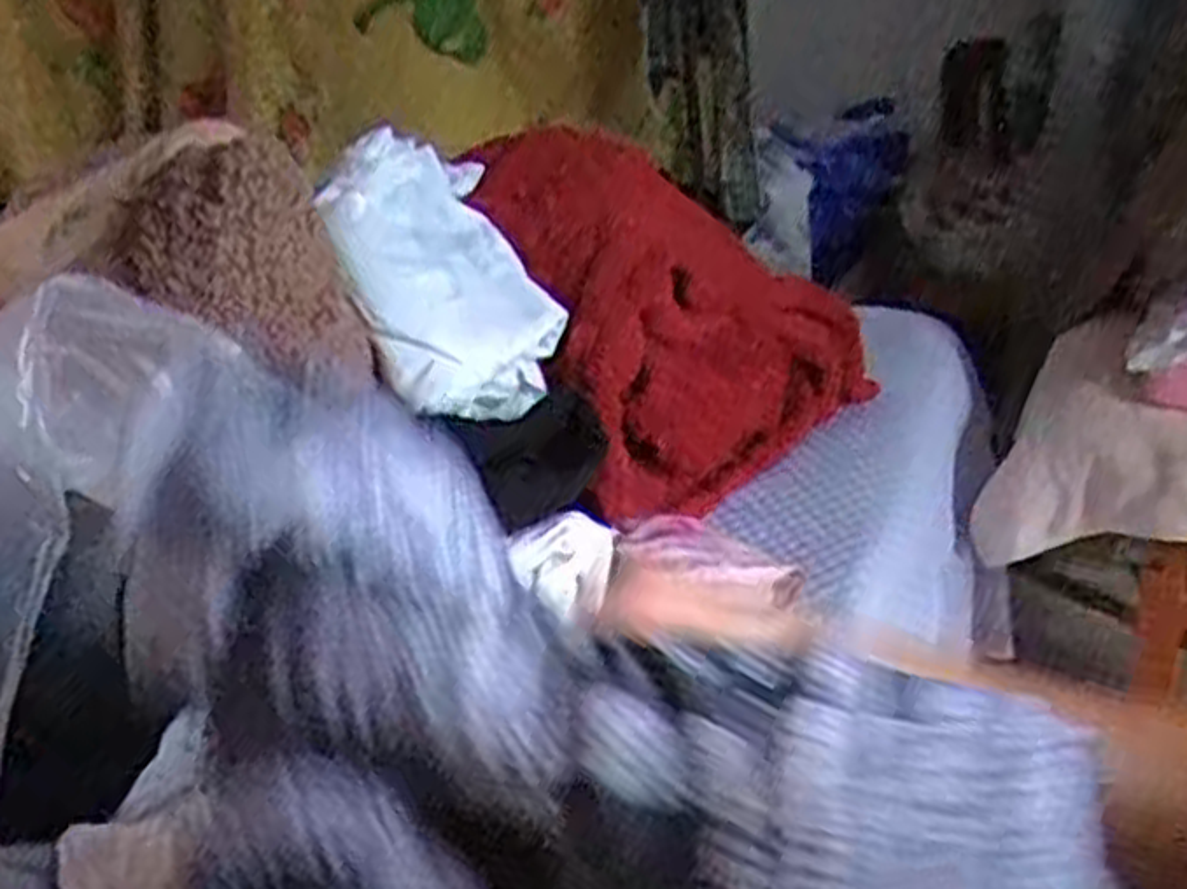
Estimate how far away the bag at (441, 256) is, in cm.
89.6
